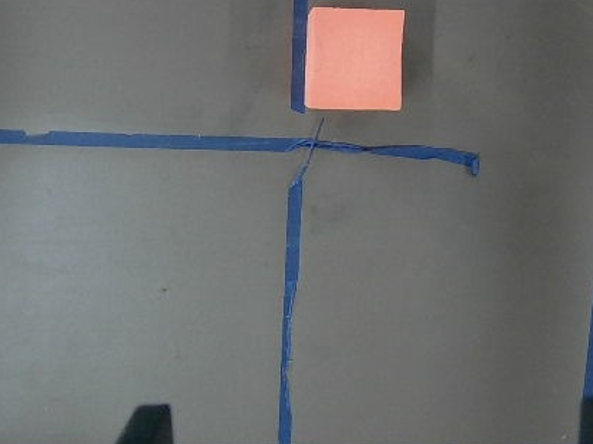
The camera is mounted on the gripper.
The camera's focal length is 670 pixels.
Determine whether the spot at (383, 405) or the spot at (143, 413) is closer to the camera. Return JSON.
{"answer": "spot at (143, 413)"}

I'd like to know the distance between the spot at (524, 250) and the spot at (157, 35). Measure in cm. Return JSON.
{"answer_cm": 31.1}

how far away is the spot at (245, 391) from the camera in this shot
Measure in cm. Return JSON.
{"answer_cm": 51.6}

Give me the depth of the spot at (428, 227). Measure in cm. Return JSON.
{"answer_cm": 49.5}

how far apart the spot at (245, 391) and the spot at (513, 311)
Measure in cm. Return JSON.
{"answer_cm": 21.2}

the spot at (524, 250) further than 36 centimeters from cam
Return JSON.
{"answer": true}

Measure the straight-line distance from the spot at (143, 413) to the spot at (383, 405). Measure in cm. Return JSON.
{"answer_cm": 40.4}

